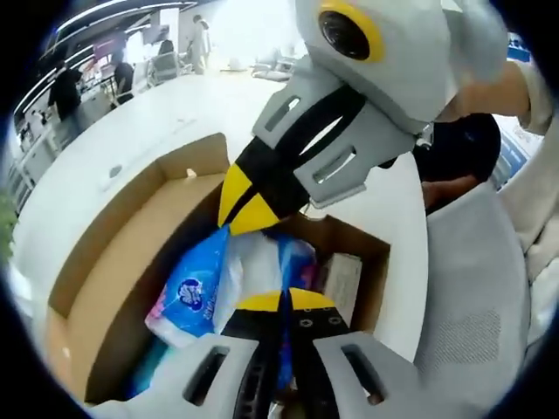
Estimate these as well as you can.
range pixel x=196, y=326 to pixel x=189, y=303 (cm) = 1.5
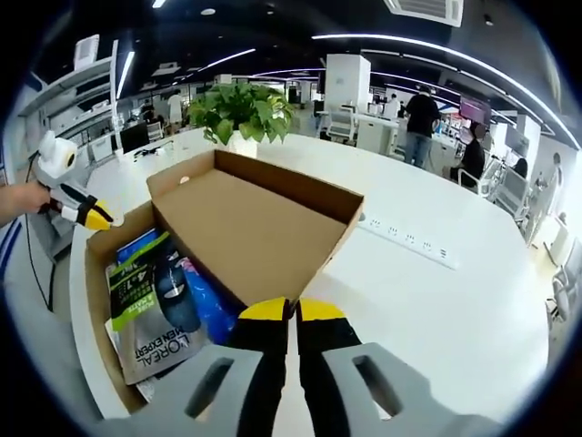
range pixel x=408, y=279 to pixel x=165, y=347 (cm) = 33.1
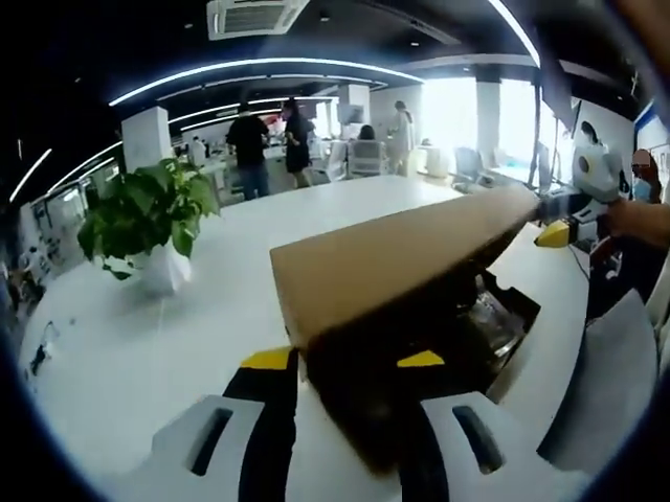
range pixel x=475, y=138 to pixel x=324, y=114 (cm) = 380.4
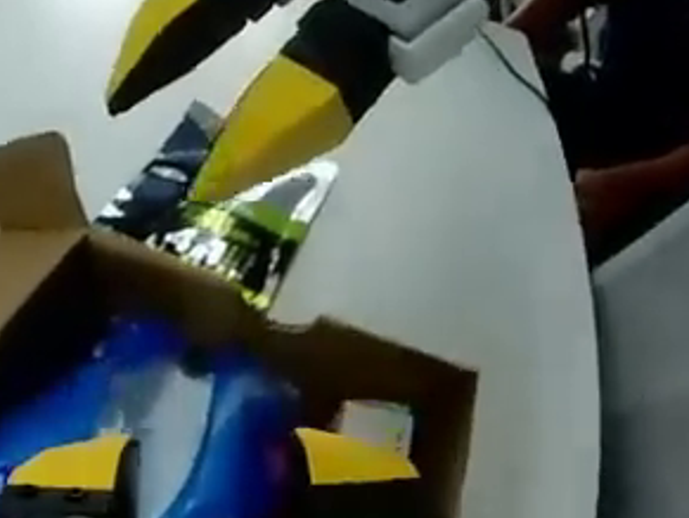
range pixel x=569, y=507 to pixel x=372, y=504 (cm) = 21.8
